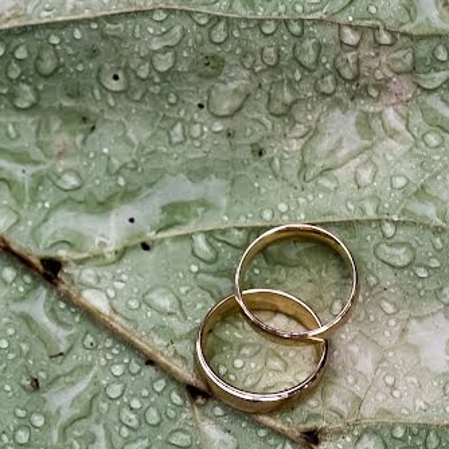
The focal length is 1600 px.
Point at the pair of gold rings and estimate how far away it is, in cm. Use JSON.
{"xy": [269, 330], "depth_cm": 26.4}
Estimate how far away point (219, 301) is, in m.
0.267
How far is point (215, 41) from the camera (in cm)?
26.6
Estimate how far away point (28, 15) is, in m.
0.261
